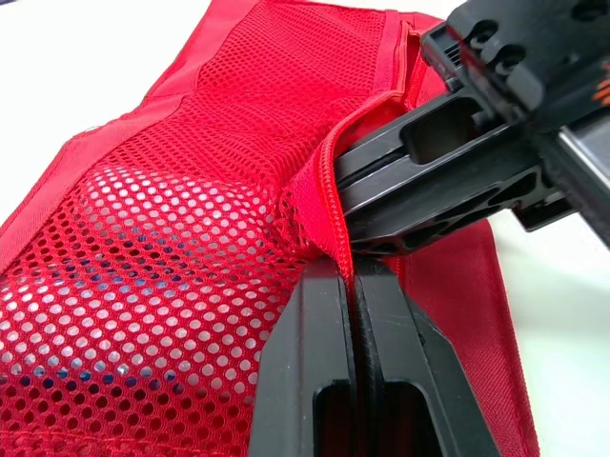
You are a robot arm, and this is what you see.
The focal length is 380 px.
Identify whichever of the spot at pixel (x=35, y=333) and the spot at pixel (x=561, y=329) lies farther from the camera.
The spot at pixel (x=561, y=329).
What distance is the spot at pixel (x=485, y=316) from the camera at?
Approximately 129 mm.
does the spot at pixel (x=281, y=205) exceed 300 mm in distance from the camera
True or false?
False.
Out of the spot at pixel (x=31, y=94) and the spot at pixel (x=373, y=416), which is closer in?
The spot at pixel (x=373, y=416).
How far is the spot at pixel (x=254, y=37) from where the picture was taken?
Approximately 213 mm.
